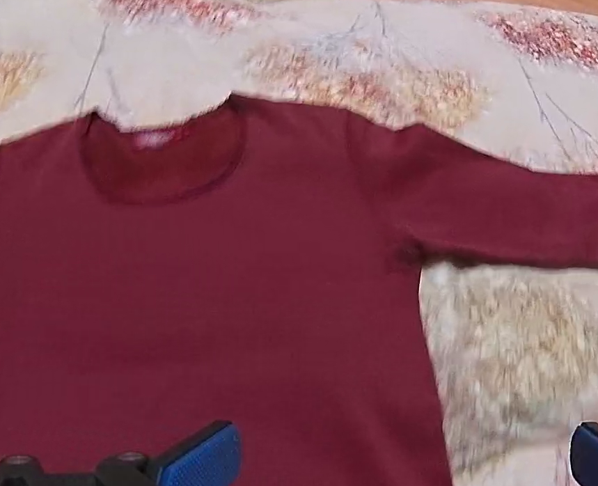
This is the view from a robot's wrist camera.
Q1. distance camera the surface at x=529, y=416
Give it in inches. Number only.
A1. 15.1

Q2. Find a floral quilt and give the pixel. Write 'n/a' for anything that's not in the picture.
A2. x=541, y=111

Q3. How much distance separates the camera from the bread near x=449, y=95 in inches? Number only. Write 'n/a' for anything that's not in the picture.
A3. n/a

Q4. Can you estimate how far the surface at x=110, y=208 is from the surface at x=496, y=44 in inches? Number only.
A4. 21.6

